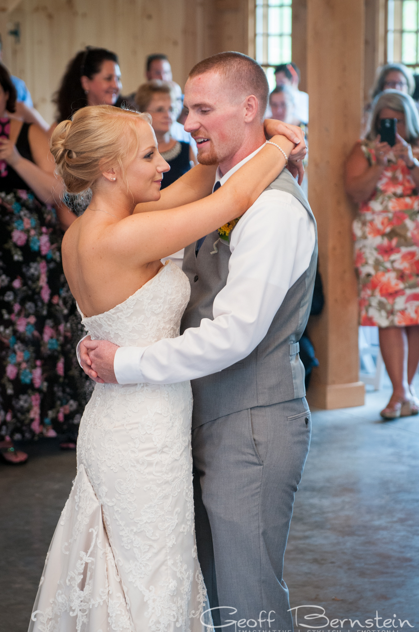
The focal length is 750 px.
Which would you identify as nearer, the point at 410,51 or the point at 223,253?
the point at 223,253

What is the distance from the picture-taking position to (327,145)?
14.7 feet

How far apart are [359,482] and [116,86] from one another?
2.31 metres

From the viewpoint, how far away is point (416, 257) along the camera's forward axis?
176 inches

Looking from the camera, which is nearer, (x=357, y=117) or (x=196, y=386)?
(x=196, y=386)

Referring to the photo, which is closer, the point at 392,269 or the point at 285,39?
the point at 392,269

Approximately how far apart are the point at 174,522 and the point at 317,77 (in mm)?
3389

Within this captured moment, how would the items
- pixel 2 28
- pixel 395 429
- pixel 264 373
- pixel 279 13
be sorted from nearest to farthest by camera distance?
1. pixel 264 373
2. pixel 395 429
3. pixel 2 28
4. pixel 279 13

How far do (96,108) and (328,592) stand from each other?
1706mm

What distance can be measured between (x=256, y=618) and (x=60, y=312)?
2474 mm

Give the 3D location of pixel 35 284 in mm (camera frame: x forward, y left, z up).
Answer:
(3792, 878, 157)

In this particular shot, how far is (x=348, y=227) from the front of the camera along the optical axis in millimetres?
4562

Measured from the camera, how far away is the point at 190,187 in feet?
6.87

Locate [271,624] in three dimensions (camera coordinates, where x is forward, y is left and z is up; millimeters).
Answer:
(1666, -137, -687)

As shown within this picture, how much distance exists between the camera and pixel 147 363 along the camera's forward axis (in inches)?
64.1

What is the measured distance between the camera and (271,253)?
1.60 m

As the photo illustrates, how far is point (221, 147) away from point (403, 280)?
9.48ft

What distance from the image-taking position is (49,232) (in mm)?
3795

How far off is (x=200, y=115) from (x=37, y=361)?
2.36 meters

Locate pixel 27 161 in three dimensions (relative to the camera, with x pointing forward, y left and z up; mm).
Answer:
(3620, 874, 741)

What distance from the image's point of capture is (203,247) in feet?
6.13

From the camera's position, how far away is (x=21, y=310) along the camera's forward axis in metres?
3.79

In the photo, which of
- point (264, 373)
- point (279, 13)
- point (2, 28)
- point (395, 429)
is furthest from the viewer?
point (279, 13)
